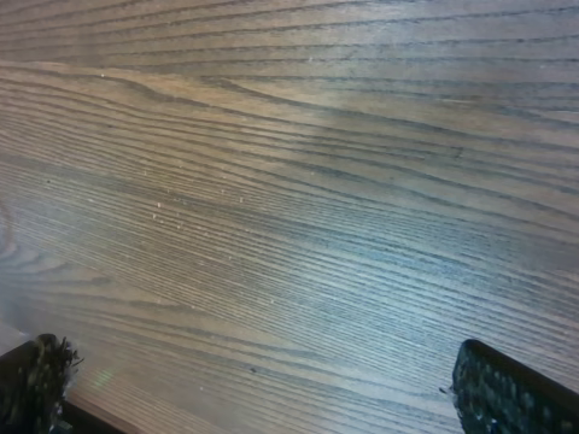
Given the surface at (483, 392) and the surface at (246, 213), return the one closer to the camera. the surface at (483, 392)
Given the surface at (174, 270) and the surface at (5, 285), return the one closer to the camera. the surface at (174, 270)
Given the surface at (205, 195) and the surface at (71, 264), return the one closer to the camera. the surface at (205, 195)
Depth to the surface at (118, 275), please. [centimetres] around 30.4 cm
How far is the surface at (205, 195) away from the surface at (71, 264), in centimetres? around 16.7 cm
